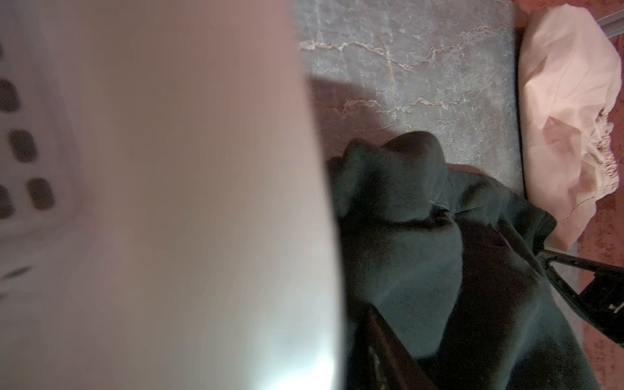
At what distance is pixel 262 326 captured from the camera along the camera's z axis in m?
0.12

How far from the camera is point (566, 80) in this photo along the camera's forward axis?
30.3 cm

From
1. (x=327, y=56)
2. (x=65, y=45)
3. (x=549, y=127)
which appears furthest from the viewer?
(x=549, y=127)

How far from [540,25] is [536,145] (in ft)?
0.47

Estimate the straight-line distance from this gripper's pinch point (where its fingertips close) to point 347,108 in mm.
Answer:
127

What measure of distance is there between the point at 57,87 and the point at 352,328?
0.14 m

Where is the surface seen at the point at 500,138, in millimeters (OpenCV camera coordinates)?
(251, -67, 288)

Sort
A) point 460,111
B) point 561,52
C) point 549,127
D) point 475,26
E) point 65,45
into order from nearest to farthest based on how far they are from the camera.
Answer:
point 65,45 < point 460,111 < point 475,26 < point 561,52 < point 549,127

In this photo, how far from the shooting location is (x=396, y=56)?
0.603 ft

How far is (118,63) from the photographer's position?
93 mm

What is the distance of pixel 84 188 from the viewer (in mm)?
87

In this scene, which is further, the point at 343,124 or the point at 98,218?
the point at 343,124

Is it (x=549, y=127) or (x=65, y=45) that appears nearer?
(x=65, y=45)

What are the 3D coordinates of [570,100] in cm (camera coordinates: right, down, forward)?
(39.5, -13.2, 33.3)

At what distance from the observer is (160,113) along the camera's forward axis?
10.1 centimetres

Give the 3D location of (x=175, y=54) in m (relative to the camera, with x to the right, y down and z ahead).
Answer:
(-0.063, -0.061, 0.104)

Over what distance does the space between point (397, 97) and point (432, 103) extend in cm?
5.1

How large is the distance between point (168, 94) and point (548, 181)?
0.45 metres

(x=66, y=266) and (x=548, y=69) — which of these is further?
(x=548, y=69)

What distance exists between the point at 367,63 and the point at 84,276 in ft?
0.65

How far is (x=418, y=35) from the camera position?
200 mm

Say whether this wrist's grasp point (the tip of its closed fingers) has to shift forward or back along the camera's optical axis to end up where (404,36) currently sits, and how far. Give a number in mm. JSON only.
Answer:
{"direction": "forward", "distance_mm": 96}

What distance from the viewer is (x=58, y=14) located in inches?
3.32

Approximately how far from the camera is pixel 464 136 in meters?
0.24

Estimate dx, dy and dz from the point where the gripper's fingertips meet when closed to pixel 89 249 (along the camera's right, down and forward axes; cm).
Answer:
(-8.9, -3.0, -0.5)

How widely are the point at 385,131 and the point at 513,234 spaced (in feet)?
0.61

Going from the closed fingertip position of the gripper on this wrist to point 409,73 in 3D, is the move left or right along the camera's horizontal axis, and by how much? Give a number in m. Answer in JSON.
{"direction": "right", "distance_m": 0.089}
